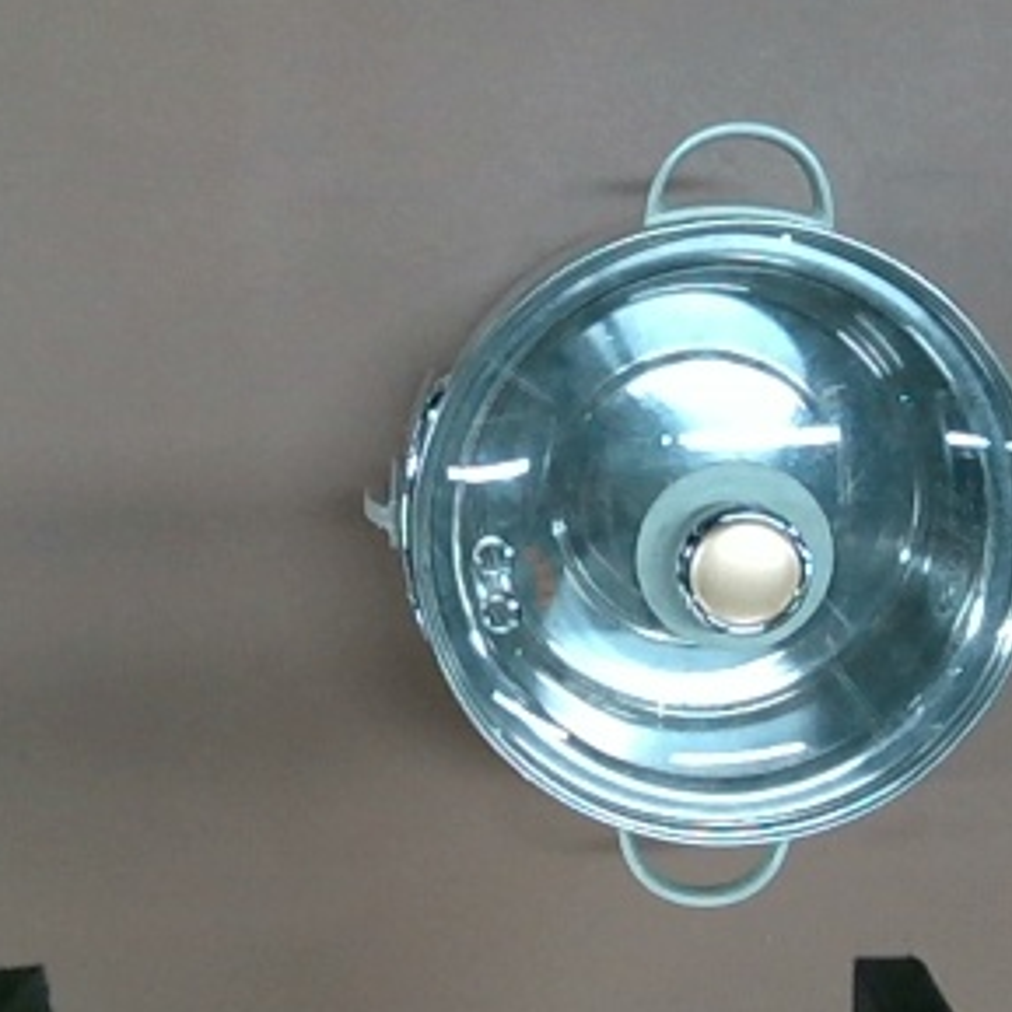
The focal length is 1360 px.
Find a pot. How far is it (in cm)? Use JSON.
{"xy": [712, 513], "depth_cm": 46.8}
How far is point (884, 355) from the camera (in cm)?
54.1
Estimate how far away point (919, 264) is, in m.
0.625
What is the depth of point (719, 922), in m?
0.670
